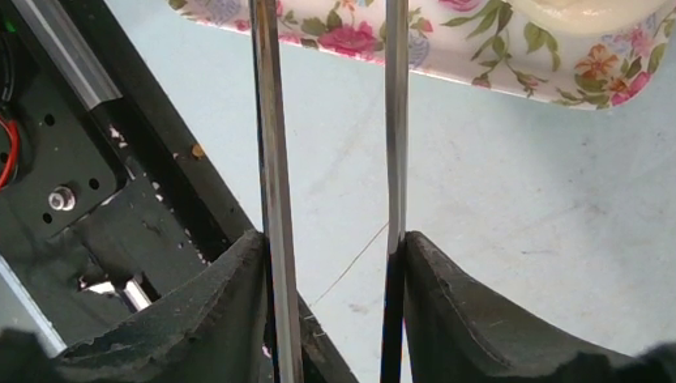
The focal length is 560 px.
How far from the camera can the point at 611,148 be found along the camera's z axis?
240 mm

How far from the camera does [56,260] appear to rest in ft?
1.061

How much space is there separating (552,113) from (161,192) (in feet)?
0.650

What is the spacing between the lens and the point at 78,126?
0.935 feet

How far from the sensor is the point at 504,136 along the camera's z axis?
249 millimetres

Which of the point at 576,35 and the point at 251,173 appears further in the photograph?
the point at 251,173

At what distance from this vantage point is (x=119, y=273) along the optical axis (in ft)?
1.044

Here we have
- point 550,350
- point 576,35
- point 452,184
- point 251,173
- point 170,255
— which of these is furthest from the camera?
point 170,255

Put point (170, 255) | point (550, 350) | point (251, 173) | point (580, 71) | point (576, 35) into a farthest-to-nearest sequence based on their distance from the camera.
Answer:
point (170, 255) > point (251, 173) > point (580, 71) > point (576, 35) > point (550, 350)

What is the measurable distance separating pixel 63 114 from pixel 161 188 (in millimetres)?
62

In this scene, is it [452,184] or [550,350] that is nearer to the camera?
[550,350]

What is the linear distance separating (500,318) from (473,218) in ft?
0.589

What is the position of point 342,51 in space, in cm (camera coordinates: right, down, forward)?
(0.2, -5.9, 23.7)

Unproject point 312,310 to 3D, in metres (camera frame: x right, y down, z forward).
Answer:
(-0.014, 0.063, 0.300)

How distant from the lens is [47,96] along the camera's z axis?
28.6 cm

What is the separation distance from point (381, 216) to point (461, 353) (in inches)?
7.70

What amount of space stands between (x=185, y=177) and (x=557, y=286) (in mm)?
196

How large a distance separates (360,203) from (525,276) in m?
0.085

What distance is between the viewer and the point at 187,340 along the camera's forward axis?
0.080 meters

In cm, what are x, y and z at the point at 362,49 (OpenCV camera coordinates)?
(1.0, -6.1, 24.1)

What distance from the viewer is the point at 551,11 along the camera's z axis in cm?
19.8

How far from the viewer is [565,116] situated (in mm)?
240

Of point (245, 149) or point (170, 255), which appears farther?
point (170, 255)
